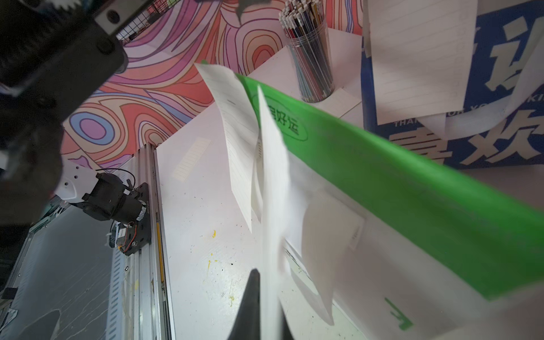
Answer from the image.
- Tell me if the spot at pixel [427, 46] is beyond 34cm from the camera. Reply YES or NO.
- NO
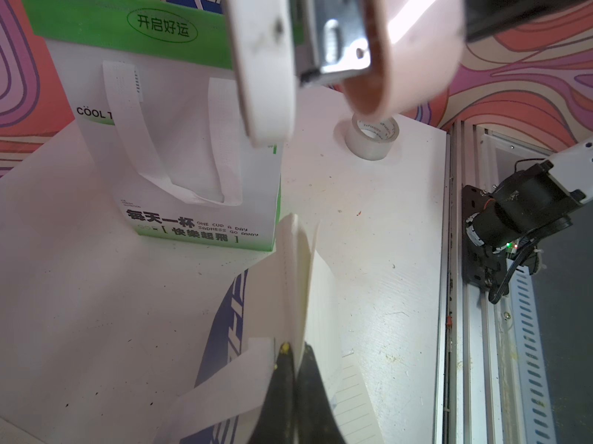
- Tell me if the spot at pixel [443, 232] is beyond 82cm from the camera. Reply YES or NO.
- NO
